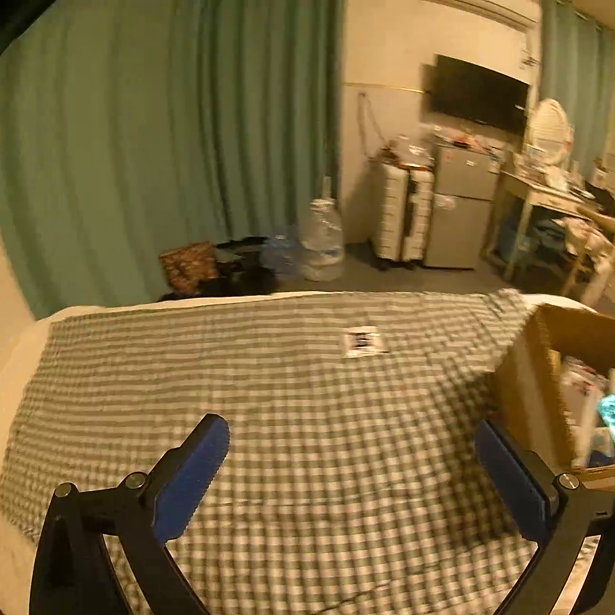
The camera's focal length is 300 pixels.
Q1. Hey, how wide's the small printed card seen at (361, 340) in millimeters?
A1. roughly 65 mm

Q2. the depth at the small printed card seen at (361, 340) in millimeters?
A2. roughly 469 mm

